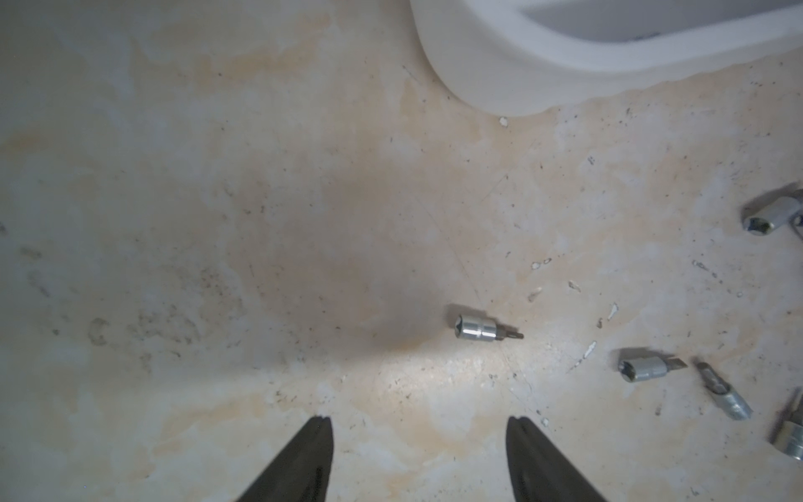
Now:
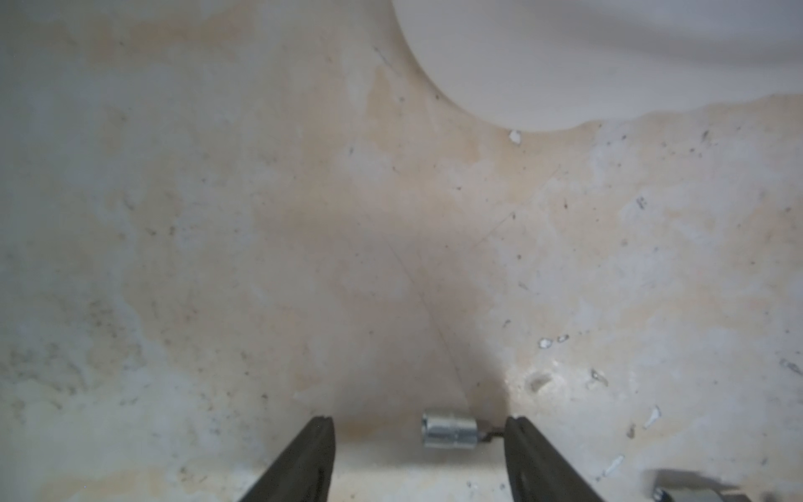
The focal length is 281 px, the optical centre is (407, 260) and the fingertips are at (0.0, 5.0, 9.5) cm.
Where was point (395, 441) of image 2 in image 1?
[436, 350]
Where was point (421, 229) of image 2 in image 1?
[444, 192]
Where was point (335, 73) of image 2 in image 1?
[376, 86]
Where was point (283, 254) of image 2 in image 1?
[346, 219]
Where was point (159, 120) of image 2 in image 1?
[249, 128]
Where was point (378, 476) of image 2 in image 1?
[426, 378]
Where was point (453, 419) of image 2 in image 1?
[480, 321]
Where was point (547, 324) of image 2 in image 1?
[536, 252]
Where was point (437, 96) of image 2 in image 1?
[449, 97]
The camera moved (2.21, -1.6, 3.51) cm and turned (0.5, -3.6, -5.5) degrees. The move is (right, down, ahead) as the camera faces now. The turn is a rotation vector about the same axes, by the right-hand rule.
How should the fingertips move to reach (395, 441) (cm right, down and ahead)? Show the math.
Same point in image 1: (436, 350)
Lens distortion: small
Without the rotation = (436, 350) rotated by (-0.5, 3.6, 5.5) degrees = (445, 357)
Shift in y = 357 − 441 = -84 px
Pixels from centre = 357 − 260 = 97 px
Depth = (focal length × move down − pixels from centre × move ahead) ÷ shift = (281 × (-1.6) − 97 × 3.51) ÷ (-84) = (-449.6 − 340.47) ÷ (-84) = -790.07 ÷ (-84) = 9.4 cm
Right of the camera ≈ -0.4 cm
Down from the camera ≈ 5.7 cm
From the fingertips = (right, down, depth) − fingertips = (-0.4, 5.7, 9.4) − (0.0, 5.0, 9.5) = (-0.4, 0.7, -0.1) cm
Would the fingertips close on that exact spot? yes
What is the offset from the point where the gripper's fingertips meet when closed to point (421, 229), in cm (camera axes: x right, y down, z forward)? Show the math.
Same point in image 1: (444, 192)
Lens distortion: small
Without the rotation = (444, 192) rotated by (-0.5, 3.6, 5.5) degrees = (468, 199)
Shift in x = 468 − 421 = 47 px
Pixels from centre = 468 − 407 = 61 px
Depth = (focal length × move right − pixels from centre × move ahead) ÷ shift = (281 × 2.21 − 61 × 3.51) ÷ 47 = (621.01 − 214.11) ÷ 47 = 406.9 ÷ 47 = 8.7 cm
Right of the camera = (x − centre x) × depth ÷ focal length = (421 − 407) × 8.7 ÷ 281 = 0.4 cm
Down from the camera = (y − centre y) × depth ÷ focal length = (229 − 260) × 8.7 ÷ 281 = -1.0 cm
From the fingertips = (right, down, depth) − fingertips = (0.4, -1.0, 8.7) − (0.0, 5.0, 9.5) = (0.4, -6.0, -0.8) cm
Would the fingertips close on that exact spot? no
